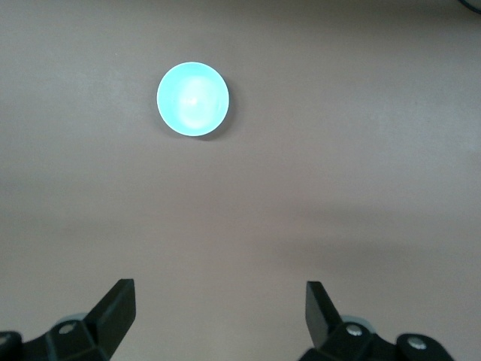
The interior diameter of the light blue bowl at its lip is 11.1 centimeters.
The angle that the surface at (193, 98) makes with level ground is 4 deg.
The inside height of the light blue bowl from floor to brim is 2.8 centimeters.
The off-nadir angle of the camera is 8 deg.
